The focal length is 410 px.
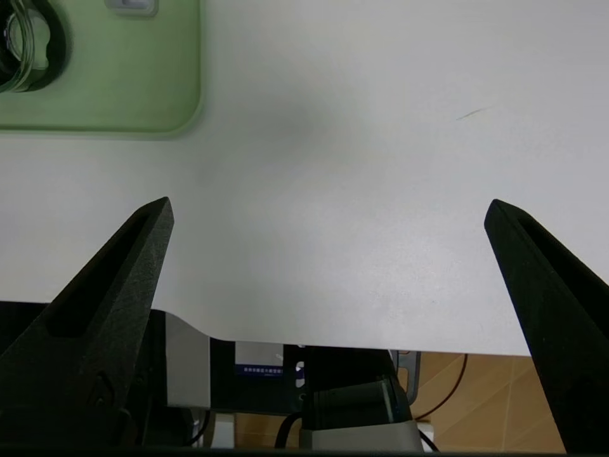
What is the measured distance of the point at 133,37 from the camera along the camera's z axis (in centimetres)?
30.9

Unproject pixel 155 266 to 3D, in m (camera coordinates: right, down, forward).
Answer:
(-0.039, 0.010, 0.106)

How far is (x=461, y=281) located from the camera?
32.7 cm

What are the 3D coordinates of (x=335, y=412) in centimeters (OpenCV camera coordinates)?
(2.4, 14.3, 31.9)

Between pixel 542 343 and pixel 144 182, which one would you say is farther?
pixel 144 182

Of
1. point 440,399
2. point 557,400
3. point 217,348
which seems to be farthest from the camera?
point 440,399

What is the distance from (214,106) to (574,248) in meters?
0.297

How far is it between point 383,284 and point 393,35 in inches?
7.41

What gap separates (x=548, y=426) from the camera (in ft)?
3.755

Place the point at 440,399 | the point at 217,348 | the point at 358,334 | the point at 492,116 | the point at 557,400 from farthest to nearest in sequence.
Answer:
the point at 440,399 > the point at 217,348 > the point at 358,334 > the point at 492,116 > the point at 557,400

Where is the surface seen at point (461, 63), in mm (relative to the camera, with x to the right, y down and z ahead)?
(114, -121, 304)

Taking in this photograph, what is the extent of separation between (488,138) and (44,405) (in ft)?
1.051

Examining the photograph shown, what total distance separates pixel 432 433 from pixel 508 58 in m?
1.120

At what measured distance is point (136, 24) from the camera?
308mm

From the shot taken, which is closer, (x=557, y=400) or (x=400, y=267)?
(x=557, y=400)

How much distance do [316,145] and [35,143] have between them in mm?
228

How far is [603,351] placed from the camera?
0.238ft

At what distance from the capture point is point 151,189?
1.071 feet

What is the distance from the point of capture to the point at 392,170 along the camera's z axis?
1.040 feet

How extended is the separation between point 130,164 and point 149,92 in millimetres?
58

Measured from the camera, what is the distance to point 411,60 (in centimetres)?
30.5

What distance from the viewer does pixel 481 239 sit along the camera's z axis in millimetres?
322
